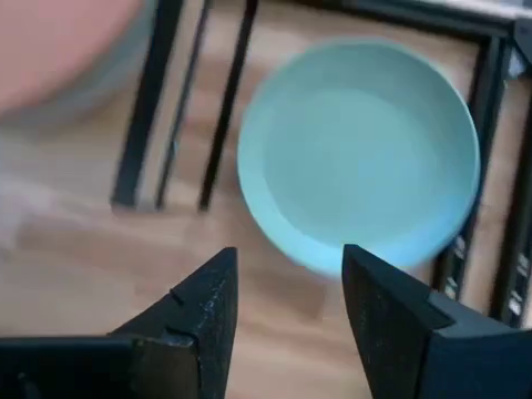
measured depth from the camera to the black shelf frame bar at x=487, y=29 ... 31.6 cm.
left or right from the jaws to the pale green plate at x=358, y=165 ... Right.
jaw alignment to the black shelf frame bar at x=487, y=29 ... 19.2 cm to the right / 8.7 cm up.
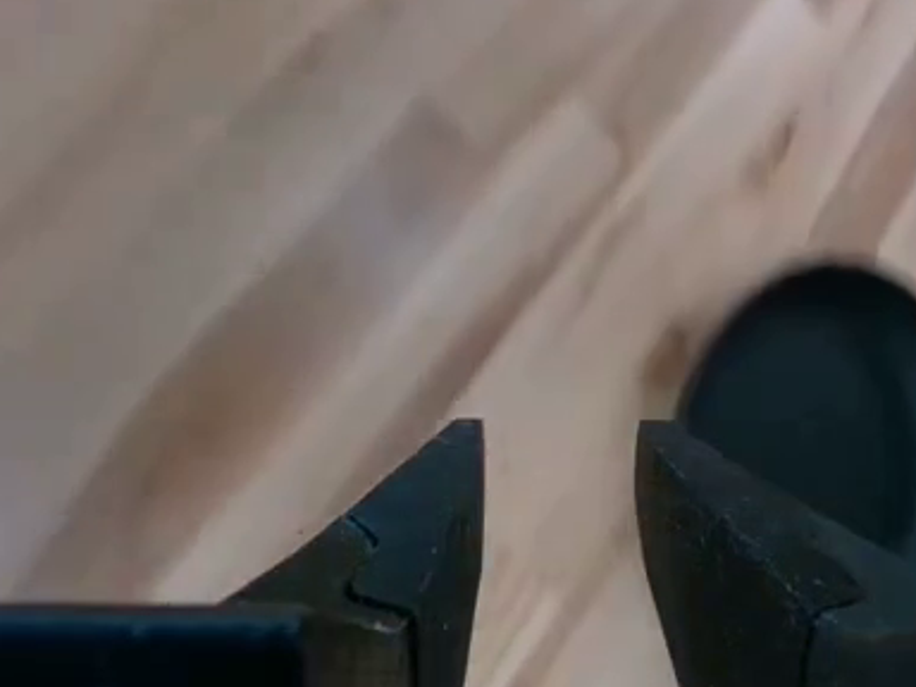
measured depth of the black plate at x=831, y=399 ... 37.6 cm.
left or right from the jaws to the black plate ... Right.
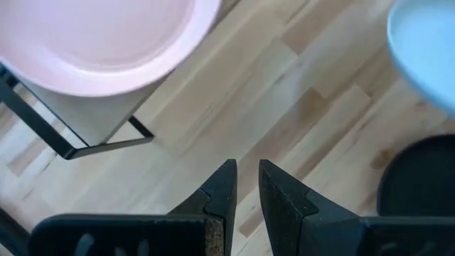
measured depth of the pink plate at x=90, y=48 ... 19.3 cm.
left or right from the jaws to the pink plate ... Left.
